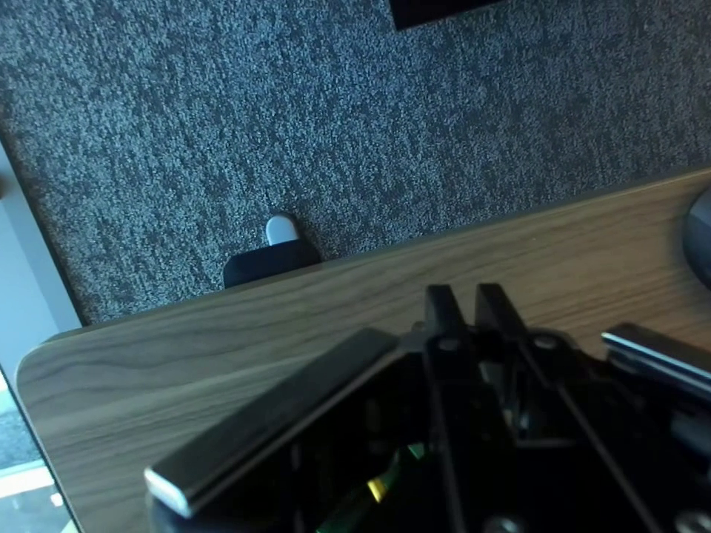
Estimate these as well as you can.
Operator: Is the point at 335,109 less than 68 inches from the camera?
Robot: yes
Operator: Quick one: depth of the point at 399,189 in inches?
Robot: In camera coordinates, the point at 399,189 has a depth of 41.1 inches.
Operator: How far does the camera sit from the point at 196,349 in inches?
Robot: From the lens, the point at 196,349 is about 13.9 inches away.
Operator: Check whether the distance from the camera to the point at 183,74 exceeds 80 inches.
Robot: no
